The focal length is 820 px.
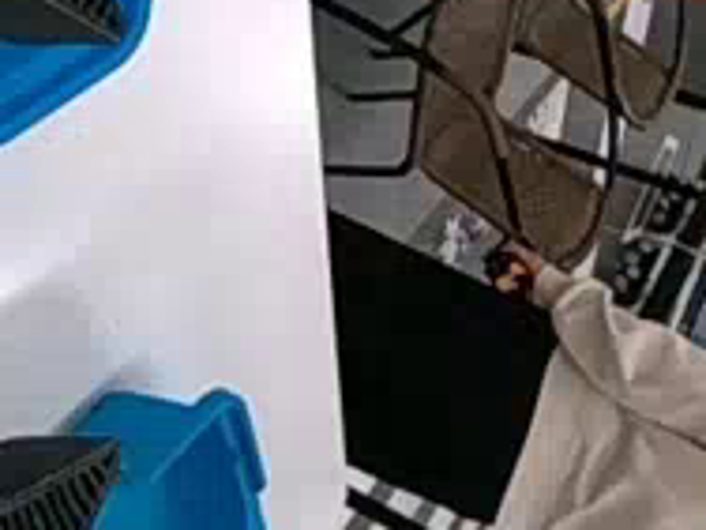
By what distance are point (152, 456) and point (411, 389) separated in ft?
2.812

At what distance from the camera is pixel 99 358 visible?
0.459 metres

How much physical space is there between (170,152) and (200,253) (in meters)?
0.081

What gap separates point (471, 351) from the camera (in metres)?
1.229

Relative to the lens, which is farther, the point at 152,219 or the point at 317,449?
the point at 317,449

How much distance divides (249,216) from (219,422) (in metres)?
0.139

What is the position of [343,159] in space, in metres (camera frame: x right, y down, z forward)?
(-0.023, -0.290, 2.232)

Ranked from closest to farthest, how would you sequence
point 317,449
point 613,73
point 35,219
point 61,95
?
point 61,95 < point 35,219 < point 317,449 < point 613,73

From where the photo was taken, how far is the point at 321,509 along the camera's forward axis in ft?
2.826

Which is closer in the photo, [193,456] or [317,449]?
[193,456]

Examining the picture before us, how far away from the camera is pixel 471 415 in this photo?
1218 mm

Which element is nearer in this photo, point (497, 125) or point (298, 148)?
point (298, 148)

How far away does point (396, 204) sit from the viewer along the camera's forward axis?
2.747 m

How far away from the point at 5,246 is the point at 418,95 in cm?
120.6

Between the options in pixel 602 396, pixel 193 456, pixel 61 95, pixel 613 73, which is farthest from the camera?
pixel 613 73

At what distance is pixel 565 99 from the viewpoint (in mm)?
3969

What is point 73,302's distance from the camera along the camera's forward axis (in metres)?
0.424

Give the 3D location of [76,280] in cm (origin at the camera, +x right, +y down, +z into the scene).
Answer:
(-13.8, 0.7, 42.0)

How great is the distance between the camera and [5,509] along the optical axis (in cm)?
13.4

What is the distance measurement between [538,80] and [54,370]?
10.953ft

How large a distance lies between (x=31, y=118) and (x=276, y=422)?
46.2cm

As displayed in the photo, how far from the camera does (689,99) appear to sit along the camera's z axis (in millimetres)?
2270

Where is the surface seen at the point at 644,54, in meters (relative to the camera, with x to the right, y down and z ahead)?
(0.747, -0.541, 2.023)
